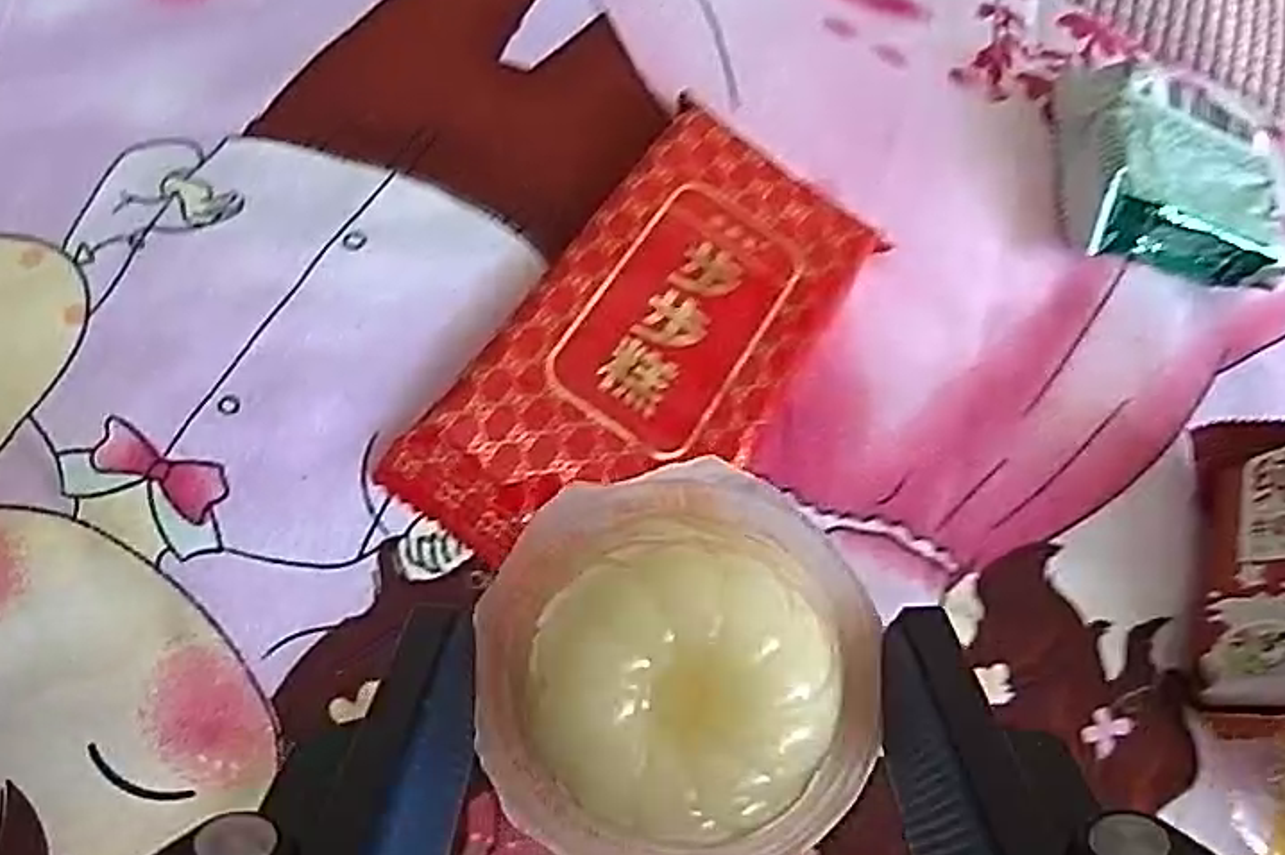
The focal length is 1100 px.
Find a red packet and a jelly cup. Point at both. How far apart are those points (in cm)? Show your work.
Red packet: pixel (639, 326), depth: about 22.0 cm
Jelly cup: pixel (679, 678), depth: about 10.0 cm
Offset in the image plane: about 3.7 cm
Depth offset = 22.0 - 10.0 = 12.0 cm
Straight-line distance = sqrt(offset in the image plane^2 + depth offset^2) = sqrt(3.7^2 + 12.0^2) = 12.6 cm
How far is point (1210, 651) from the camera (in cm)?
21.2
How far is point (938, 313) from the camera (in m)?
0.256
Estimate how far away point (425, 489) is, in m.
0.200
